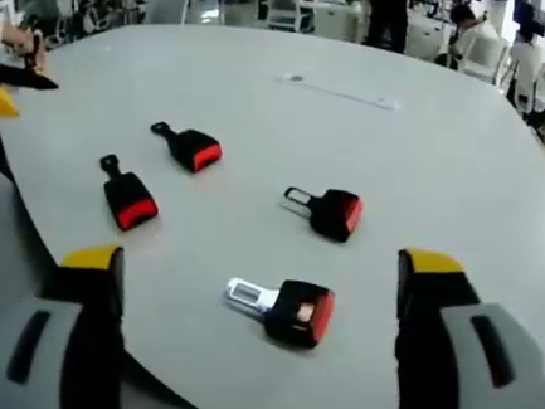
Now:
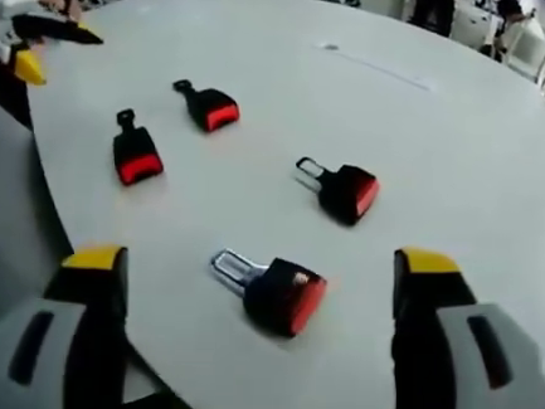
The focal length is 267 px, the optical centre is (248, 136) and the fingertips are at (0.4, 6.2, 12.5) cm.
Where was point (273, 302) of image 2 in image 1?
[290, 319]
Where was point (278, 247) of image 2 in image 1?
[282, 270]
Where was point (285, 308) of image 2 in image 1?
[302, 323]
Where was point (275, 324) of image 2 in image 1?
[293, 338]
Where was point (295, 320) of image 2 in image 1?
[314, 331]
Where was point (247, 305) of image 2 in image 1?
[265, 326]
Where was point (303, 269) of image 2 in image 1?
[312, 286]
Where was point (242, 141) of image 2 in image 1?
[227, 178]
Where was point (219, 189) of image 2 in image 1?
[216, 225]
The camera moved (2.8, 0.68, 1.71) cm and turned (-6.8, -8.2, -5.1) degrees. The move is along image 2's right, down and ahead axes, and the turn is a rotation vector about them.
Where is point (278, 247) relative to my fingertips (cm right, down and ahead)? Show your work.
Same point in image 1: (282, 270)
Lens distortion: large, but it mostly cancels out here
With the camera's turn undone = (282, 270) rotated by (6.8, 8.2, 5.1) degrees = (308, 239)
Parallax in x = 308 - 278 = 30 px
Pixels from centre = 308 - 248 = 60 px
Depth = (focal length × move right - pixels from centre × move ahead) / parallax = (267 × 2.8 - 60 × 1.71) / 30 = (747.6 - 102.6) / 30 = 645 / 30 = 21.5 cm
Right of the camera ≈ 2.6 cm
Down from the camera ≈ 9.5 cm
From the fingertips = (right, down, depth) - fingertips = (2.6, 9.5, 21.5) - (0.4, 6.2, 12.5) = (2.2, 3.3, 9.0) cm
Between the fingers? no
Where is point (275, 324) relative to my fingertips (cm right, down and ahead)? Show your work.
Same point in image 1: (293, 338)
Lens distortion: too large to triangulate
Depth by eye ≈ 14.6 cm
Right of the camera ≈ 1.8 cm
Down from the camera ≈ 12.6 cm
From the fingertips = (right, down, depth) - fingertips = (1.8, 12.6, 14.6) - (0.4, 6.2, 12.5) = (1.4, 6.4, 2.1) cm
Between the fingers? no
